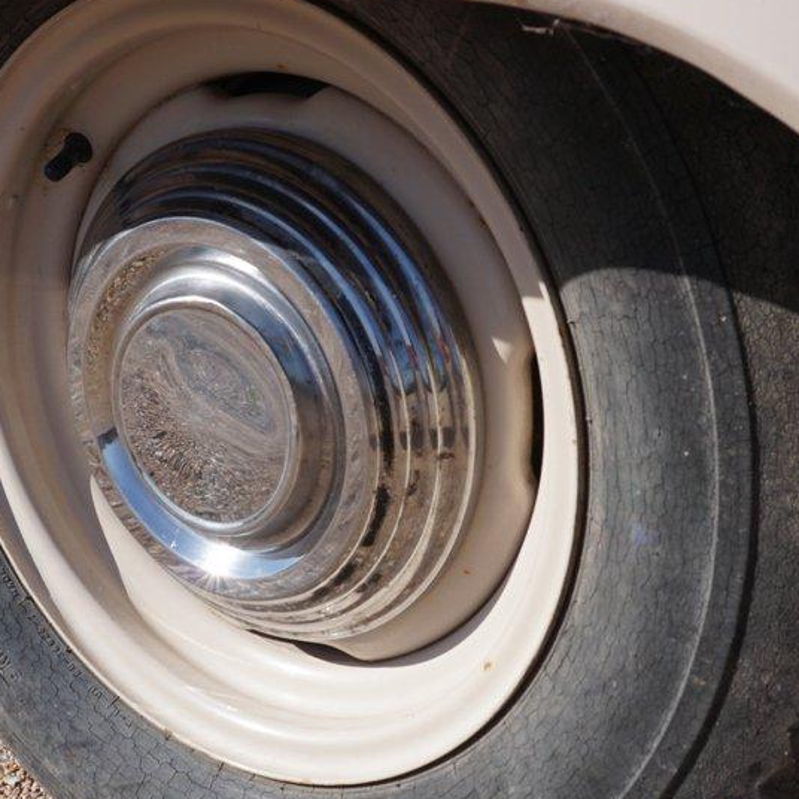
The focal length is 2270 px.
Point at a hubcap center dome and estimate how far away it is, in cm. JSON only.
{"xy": [275, 382], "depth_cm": 109.0}
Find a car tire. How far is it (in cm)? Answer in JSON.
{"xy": [673, 573], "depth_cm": 98.2}
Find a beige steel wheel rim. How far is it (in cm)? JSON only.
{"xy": [46, 352], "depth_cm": 123.7}
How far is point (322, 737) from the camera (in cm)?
116.2
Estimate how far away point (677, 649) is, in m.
0.987
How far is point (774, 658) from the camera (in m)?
0.970
